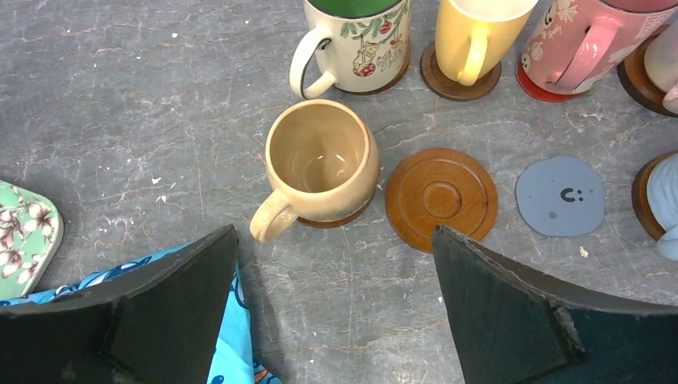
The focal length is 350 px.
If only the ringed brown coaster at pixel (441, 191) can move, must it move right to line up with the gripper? no
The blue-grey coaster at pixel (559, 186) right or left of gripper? right
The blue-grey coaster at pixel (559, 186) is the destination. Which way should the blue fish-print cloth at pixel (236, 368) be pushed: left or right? right
